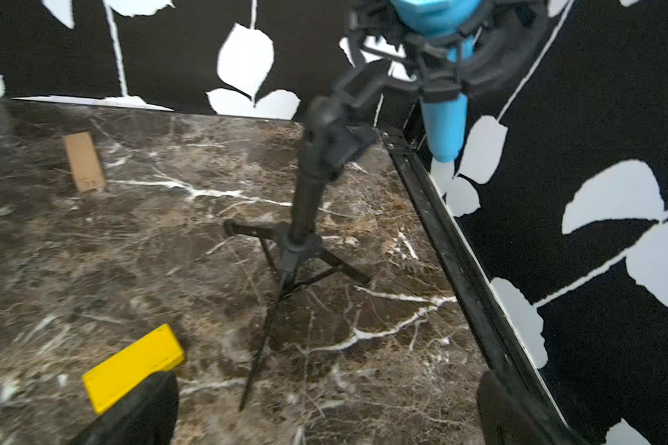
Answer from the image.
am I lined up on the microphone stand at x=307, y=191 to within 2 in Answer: yes
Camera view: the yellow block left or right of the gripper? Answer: left
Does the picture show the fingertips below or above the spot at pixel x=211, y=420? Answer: above
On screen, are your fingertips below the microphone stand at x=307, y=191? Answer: yes
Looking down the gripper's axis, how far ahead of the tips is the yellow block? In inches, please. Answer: approx. 3.5 in
